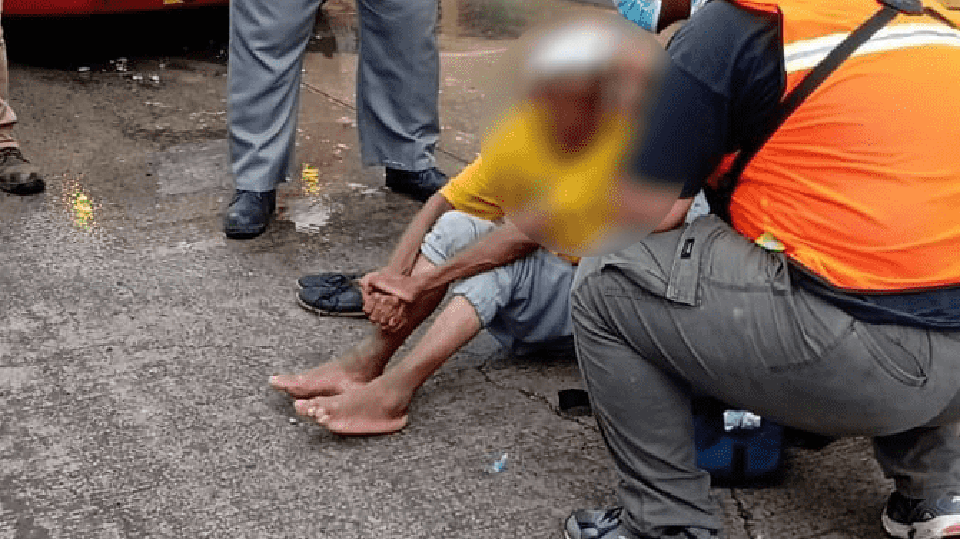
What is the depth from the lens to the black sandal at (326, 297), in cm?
408.6
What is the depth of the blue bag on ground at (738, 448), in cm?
327.0
